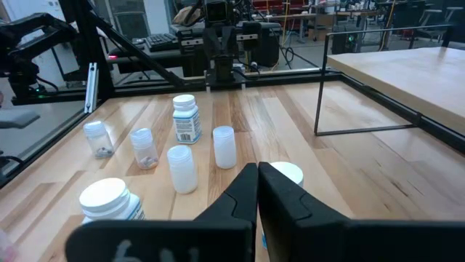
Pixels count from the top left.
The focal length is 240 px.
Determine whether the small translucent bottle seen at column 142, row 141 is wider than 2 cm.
yes
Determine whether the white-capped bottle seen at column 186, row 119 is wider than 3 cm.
yes
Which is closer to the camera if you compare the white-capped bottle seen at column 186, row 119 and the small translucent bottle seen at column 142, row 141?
That would be the small translucent bottle.
